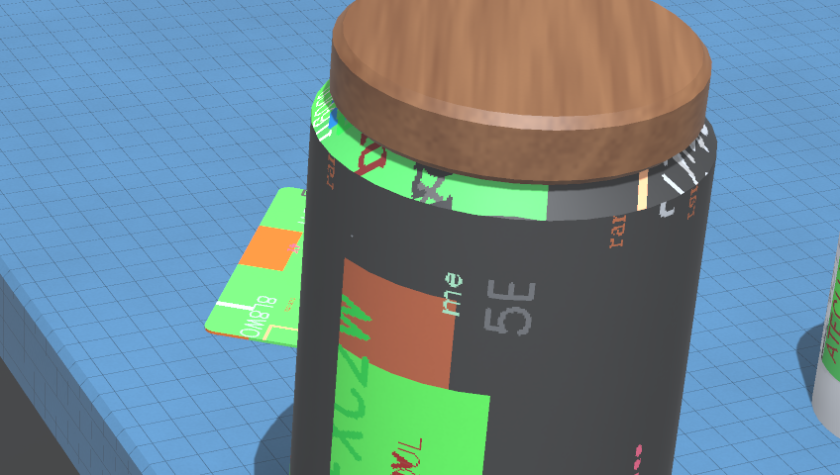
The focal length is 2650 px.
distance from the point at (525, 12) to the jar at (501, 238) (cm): 6.1
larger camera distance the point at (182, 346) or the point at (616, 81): point at (182, 346)
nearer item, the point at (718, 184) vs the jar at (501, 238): jar at (501, 238)
